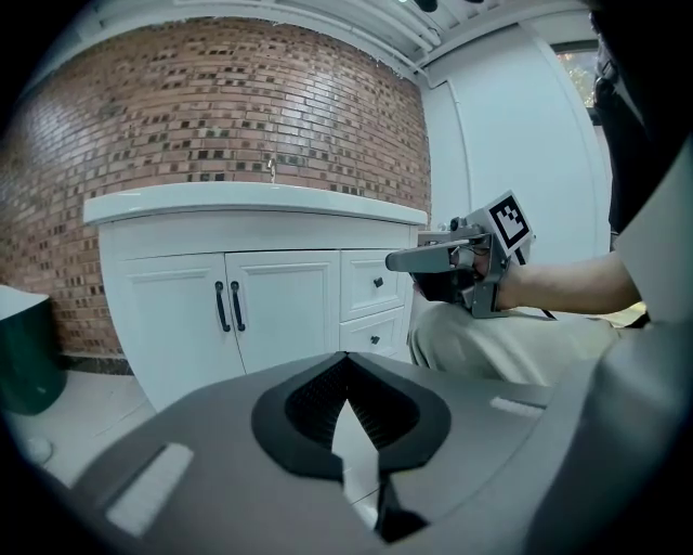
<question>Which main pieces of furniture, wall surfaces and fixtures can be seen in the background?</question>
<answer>White vanity cabinet, faucet, brick wall, white wall</answer>
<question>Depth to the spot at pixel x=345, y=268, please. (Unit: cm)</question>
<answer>47.6cm</answer>
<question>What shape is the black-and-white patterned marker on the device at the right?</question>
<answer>The marker is square.</answer>
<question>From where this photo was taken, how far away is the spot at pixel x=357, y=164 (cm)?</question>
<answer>95.0cm</answer>
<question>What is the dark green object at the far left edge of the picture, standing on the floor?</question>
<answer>A dark green tub-like container</answer>
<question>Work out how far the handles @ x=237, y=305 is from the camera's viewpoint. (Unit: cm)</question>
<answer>33.4cm</answer>
